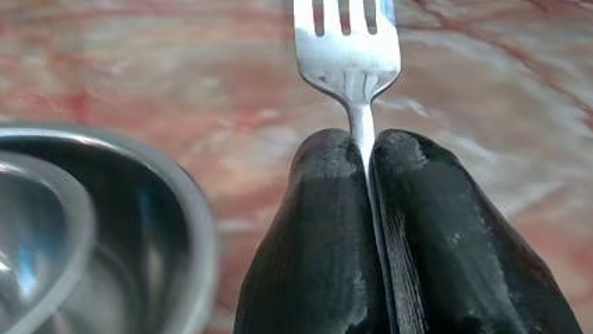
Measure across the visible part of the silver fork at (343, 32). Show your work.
Real span ≈ 2.3 cm
Endpoints: (296, 38), (394, 27)
Span in pixels = √((394 − 296)² + (38 − 27)²) = 99 px
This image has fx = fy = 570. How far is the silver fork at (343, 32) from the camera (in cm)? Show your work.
Depth = focal length × real span / span in pixels = 570 × 2.3 / 99 = 13.2 cm
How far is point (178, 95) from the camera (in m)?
0.39
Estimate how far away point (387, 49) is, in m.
0.13
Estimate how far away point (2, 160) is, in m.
0.22
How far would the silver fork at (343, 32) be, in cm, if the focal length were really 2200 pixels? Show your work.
Depth = focal length × real span / span in pixels = 2200 × 2.3 / 99 = 51.1 cm
